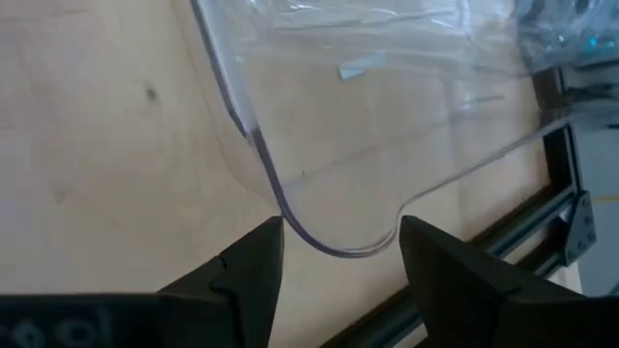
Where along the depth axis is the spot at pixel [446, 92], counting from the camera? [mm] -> 266 mm.
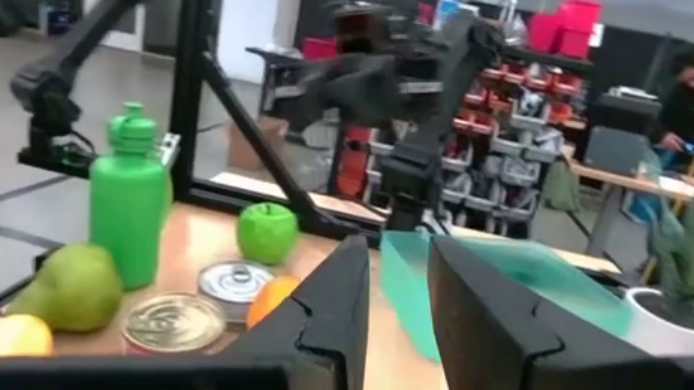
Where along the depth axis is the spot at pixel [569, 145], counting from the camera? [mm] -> 2282 mm.
